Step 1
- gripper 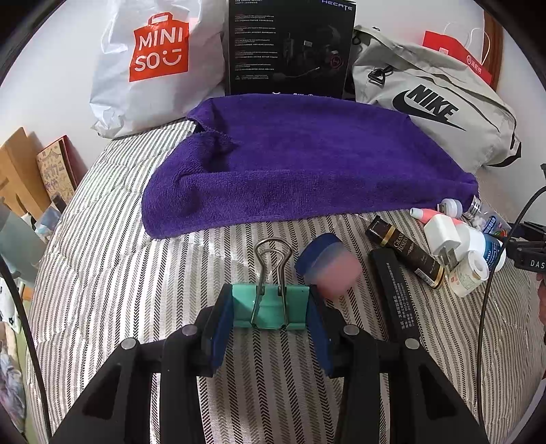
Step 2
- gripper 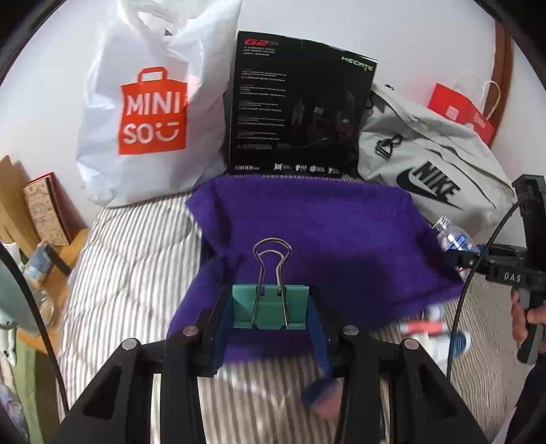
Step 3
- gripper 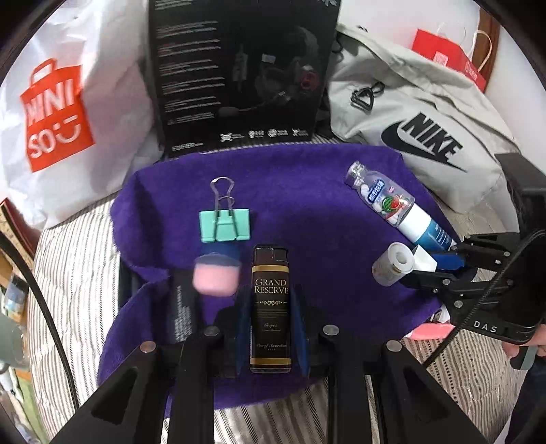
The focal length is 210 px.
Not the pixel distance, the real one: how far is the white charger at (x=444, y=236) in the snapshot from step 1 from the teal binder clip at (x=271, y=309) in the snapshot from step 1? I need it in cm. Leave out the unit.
15

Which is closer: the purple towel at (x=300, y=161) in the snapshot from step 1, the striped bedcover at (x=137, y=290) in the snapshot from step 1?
striped bedcover

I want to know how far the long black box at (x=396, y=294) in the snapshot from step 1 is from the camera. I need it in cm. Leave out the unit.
11

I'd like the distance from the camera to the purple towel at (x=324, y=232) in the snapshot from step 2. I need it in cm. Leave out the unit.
27

